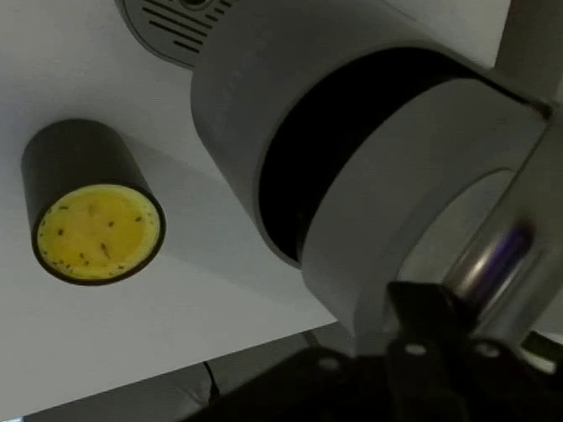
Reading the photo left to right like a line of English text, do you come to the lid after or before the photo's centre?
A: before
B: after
B
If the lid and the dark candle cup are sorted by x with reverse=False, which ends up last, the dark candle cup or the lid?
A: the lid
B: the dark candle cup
A
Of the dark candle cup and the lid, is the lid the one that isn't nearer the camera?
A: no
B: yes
A
